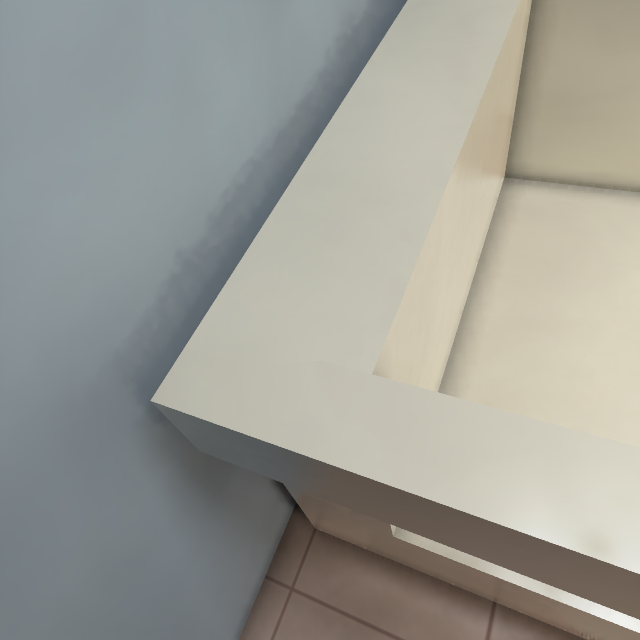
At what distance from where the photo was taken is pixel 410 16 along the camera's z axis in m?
0.656

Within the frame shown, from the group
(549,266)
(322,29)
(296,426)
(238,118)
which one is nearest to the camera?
(296,426)

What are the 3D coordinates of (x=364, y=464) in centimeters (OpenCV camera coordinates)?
(2.8, 9.1, 30.9)

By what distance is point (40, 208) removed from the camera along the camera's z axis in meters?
0.305

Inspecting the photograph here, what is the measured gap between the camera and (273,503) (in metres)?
0.780

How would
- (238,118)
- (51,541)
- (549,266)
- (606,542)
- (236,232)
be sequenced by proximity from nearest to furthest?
(606,542)
(51,541)
(238,118)
(236,232)
(549,266)

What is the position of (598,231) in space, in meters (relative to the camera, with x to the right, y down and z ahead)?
(0.509, -0.162, 0.897)

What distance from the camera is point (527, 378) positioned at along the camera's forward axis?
0.753 meters

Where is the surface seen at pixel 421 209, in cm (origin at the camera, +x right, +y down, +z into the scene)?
(9.0, -9.8, 43.6)

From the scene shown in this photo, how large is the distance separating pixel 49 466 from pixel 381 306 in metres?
0.271

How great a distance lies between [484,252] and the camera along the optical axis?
0.914 metres

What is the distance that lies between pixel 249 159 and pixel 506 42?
1.186ft

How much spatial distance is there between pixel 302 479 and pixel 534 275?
657 mm

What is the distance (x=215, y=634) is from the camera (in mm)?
687

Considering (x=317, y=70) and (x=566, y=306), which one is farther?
(x=566, y=306)

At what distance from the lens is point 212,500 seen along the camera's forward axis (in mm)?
593

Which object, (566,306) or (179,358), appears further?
(566,306)

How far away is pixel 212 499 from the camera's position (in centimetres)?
59.2

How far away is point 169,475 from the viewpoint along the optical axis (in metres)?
0.498

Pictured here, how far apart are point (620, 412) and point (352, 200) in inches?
20.61

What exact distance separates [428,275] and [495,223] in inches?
22.12

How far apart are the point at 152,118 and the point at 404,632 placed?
76.7 centimetres

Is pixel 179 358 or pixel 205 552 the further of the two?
pixel 205 552
